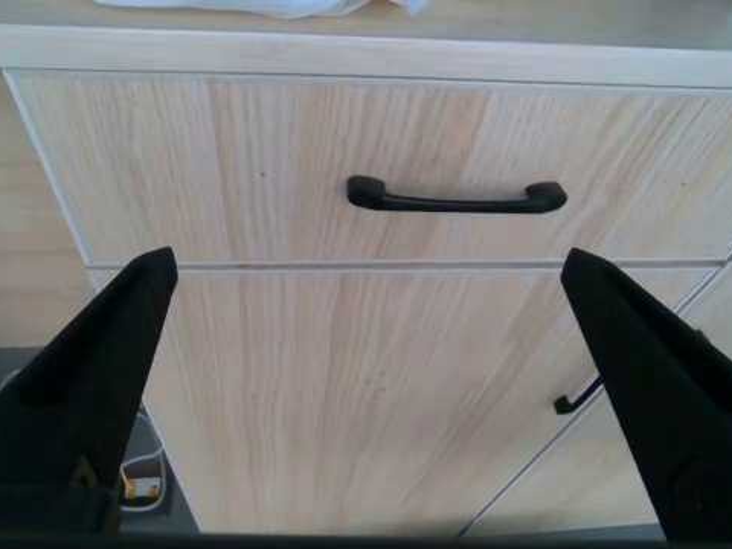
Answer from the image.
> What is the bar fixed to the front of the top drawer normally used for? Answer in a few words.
Pulling the drawer open
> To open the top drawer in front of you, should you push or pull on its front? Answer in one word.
Pull
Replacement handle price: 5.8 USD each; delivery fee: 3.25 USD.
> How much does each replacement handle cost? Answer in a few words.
5.8 USD each
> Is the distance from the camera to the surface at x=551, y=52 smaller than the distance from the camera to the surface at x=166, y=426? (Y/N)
Y
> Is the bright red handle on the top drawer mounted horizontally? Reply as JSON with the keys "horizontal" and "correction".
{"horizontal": true, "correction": "The handle is black, not bright red."}
